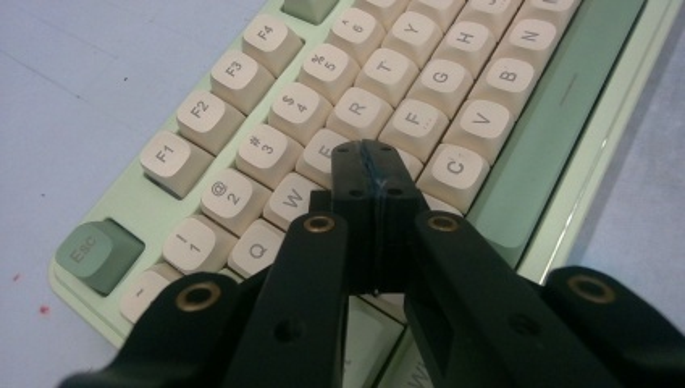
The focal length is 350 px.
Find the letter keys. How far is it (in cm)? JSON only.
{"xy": [420, 105], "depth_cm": 11.5}
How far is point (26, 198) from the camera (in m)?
0.17
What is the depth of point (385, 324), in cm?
9.3
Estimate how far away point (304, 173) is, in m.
0.12
